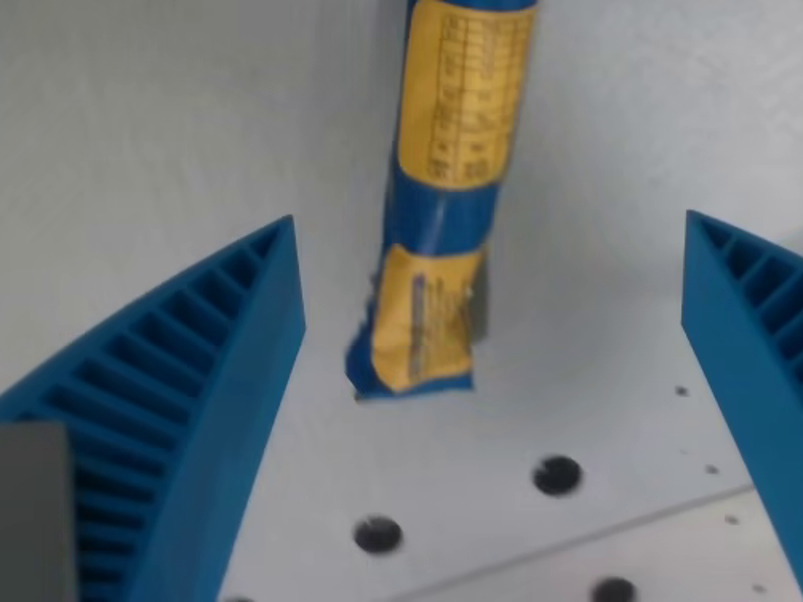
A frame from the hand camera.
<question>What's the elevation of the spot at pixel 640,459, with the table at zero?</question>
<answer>Its height is 0.0 centimetres.</answer>
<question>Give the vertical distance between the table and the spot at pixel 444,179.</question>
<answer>It's 3.5 centimetres up.</answer>
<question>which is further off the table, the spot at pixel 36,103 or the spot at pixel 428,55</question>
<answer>It's the spot at pixel 428,55.</answer>
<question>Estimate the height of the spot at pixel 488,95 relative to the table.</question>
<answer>Its height is 3.5 centimetres.</answer>
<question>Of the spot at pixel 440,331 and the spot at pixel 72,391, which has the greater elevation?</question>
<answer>It's the spot at pixel 72,391.</answer>
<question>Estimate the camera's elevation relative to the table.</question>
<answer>The camera is at 27.6 centimetres.</answer>
